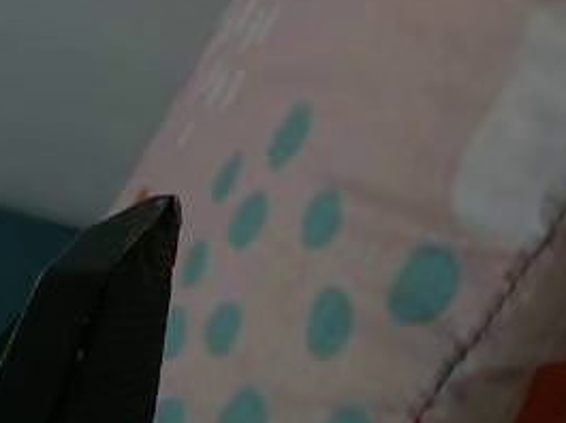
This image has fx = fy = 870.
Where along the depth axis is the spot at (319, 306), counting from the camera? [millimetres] Approximately 195 millimetres.
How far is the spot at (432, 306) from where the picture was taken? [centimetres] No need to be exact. Approximately 18 centimetres.
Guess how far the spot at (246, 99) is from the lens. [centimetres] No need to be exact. Approximately 23 centimetres.
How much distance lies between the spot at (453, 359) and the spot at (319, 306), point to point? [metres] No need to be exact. Approximately 0.03 metres.
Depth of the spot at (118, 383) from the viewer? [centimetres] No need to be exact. Approximately 9 centimetres.
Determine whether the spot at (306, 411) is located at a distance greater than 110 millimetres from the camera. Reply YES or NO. YES.
